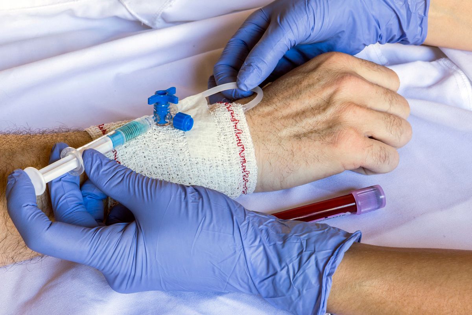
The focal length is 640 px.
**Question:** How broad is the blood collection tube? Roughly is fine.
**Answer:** about 0.01 m

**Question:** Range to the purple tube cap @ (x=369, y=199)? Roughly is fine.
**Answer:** about 0.36 m

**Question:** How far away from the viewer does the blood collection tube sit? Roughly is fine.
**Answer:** about 0.36 m

